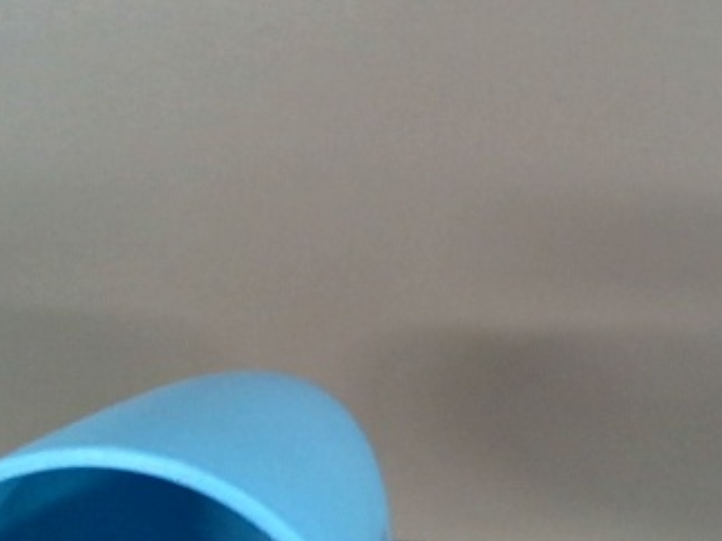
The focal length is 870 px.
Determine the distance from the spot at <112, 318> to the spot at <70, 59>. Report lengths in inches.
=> approx. 3.8 inches
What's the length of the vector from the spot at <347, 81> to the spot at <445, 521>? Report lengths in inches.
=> approx. 7.0 inches
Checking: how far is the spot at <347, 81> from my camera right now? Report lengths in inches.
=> approx. 12.2 inches
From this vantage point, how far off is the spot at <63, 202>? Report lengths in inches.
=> approx. 13.1 inches
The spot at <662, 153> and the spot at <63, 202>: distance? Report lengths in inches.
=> approx. 8.7 inches
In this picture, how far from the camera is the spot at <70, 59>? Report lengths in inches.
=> approx. 12.6 inches
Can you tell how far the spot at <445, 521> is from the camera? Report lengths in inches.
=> approx. 13.7 inches
